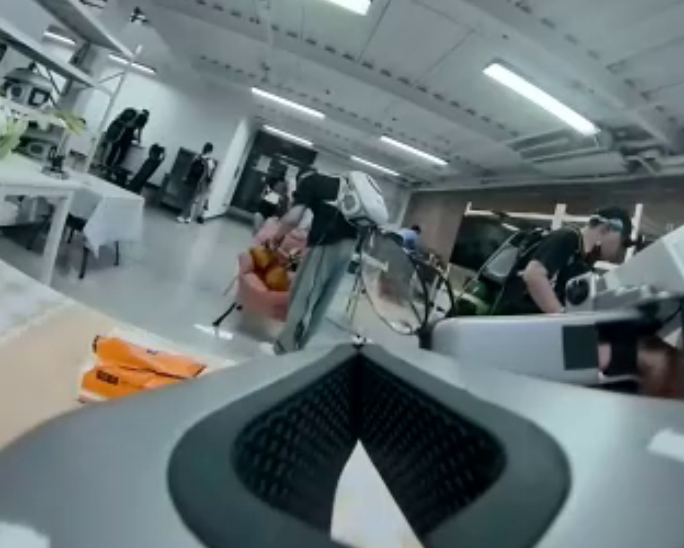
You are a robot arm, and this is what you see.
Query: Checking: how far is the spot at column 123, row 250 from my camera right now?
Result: 305cm.
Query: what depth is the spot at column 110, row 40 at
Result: 208cm.
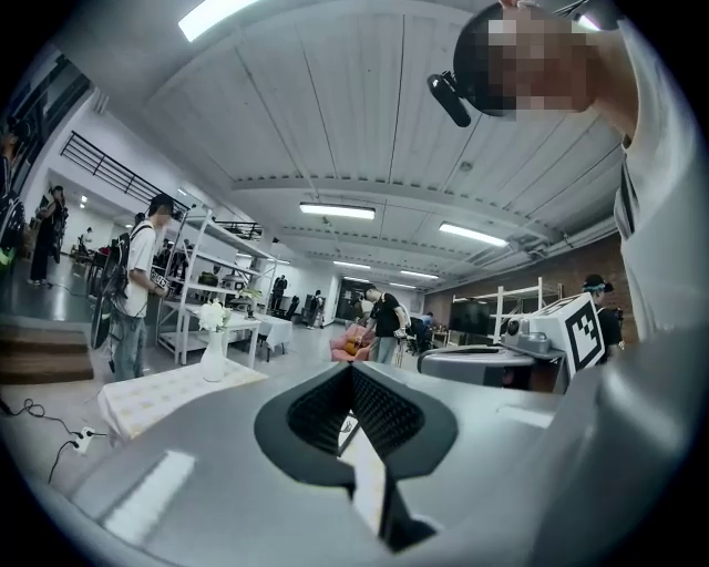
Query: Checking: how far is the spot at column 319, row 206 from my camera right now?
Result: 239cm.
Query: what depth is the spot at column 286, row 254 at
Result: 505cm.
